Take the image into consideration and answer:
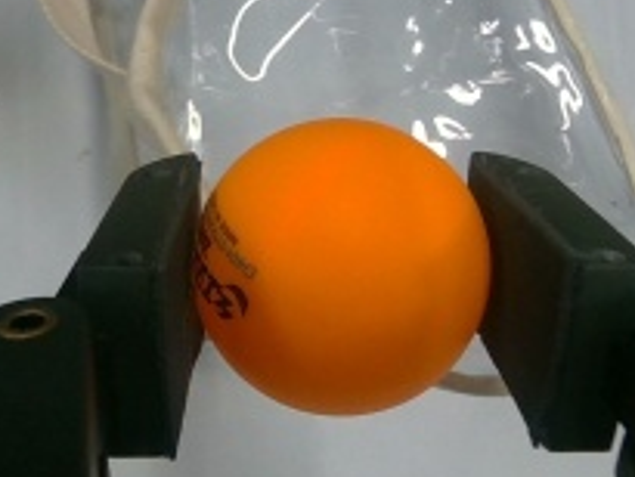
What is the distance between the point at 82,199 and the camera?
349 mm

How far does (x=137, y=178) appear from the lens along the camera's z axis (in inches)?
4.00

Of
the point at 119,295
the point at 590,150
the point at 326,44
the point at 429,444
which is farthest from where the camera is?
the point at 326,44

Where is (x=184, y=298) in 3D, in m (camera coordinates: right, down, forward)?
(-0.018, 0.008, 0.090)

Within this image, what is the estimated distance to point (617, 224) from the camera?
0.325 meters

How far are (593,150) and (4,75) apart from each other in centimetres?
31.9

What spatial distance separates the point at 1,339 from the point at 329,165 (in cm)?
4.7

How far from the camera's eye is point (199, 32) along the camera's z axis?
1.214ft

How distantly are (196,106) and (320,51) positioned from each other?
0.240ft

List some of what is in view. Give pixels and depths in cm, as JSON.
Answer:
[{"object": "orange ball", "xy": [345, 317], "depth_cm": 8.7}]

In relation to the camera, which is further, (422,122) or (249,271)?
(422,122)

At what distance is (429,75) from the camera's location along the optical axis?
352 millimetres

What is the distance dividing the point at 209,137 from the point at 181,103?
0.088 ft

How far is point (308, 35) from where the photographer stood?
364 mm

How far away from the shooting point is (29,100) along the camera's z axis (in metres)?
0.367

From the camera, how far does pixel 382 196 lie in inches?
3.56

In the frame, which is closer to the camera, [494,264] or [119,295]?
[119,295]

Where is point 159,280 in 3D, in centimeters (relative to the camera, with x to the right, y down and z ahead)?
(-1.8, 0.5, 7.7)
